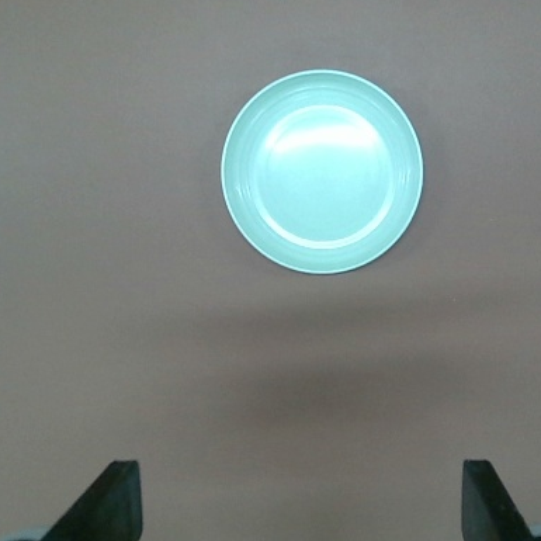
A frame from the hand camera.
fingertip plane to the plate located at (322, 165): 15.7 inches
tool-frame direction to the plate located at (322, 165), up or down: up
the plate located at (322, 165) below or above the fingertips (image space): above
